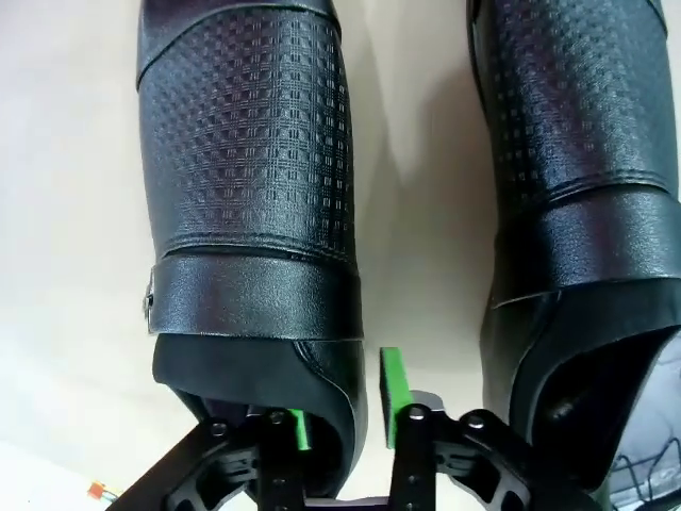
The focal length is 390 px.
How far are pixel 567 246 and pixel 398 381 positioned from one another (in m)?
0.069

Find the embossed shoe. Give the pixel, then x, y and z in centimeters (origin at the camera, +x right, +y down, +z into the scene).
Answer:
[250,212], at (-2.7, -1.5, 11.2)

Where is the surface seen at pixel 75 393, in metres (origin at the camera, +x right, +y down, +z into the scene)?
(-0.268, 0.132, 0.308)

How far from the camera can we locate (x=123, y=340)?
9.79 inches

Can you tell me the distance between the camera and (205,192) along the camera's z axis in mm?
117

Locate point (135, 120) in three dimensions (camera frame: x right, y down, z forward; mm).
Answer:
(-102, -70, 164)

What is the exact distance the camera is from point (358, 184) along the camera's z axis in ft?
0.561

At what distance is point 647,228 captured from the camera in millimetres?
88

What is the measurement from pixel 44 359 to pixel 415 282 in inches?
13.73

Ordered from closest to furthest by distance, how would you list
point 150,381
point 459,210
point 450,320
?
point 459,210 → point 450,320 → point 150,381

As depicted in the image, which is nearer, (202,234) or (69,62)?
(202,234)

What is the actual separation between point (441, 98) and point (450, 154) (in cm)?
2.5

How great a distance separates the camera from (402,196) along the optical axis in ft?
0.564

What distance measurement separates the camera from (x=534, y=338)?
0.107 meters

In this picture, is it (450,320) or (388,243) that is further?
(450,320)

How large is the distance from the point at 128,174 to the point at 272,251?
0.420 ft

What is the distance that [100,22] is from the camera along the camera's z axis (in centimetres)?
13.7

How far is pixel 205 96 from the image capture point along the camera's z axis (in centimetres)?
11.5
